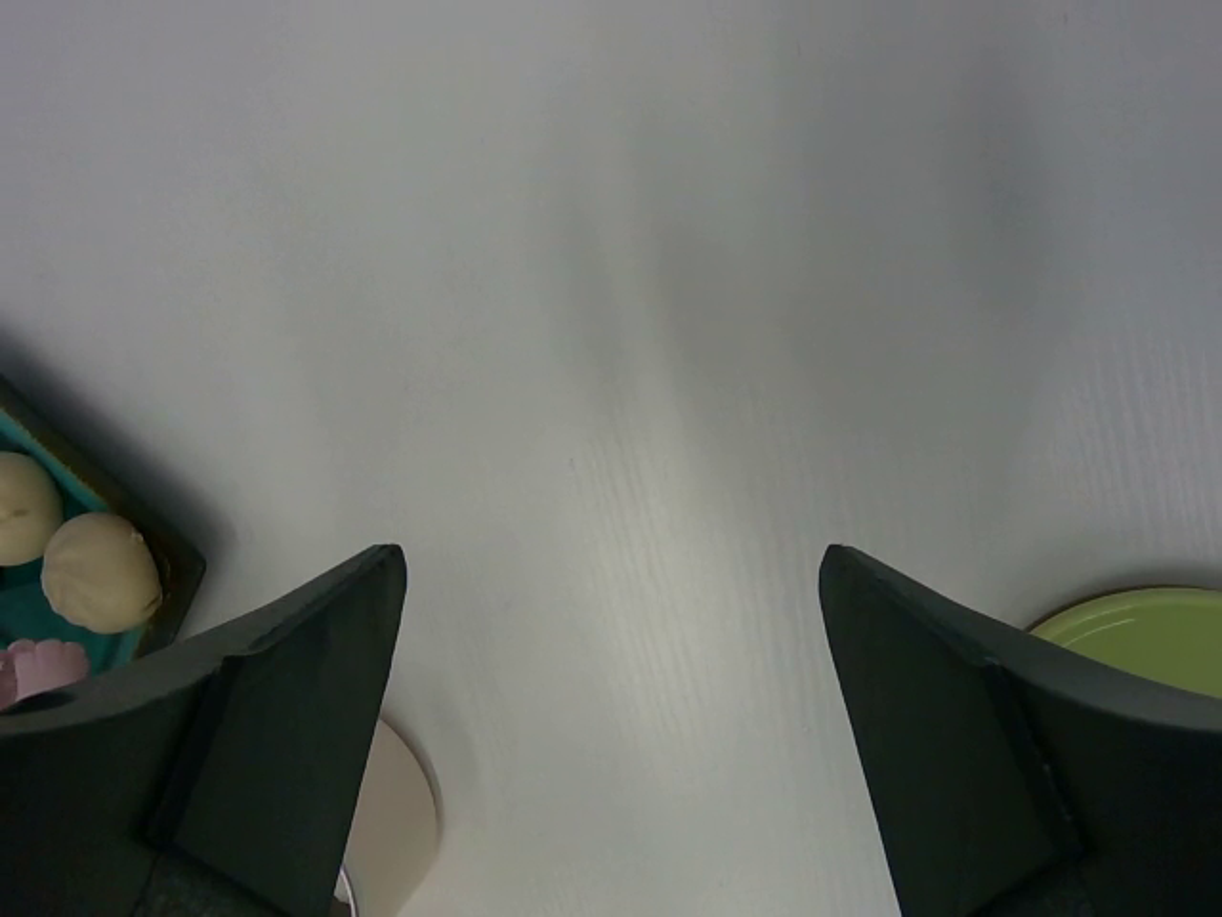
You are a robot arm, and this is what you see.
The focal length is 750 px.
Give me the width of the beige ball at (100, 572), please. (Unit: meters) roughly 0.049 m
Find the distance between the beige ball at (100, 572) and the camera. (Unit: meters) roughly 0.336 m
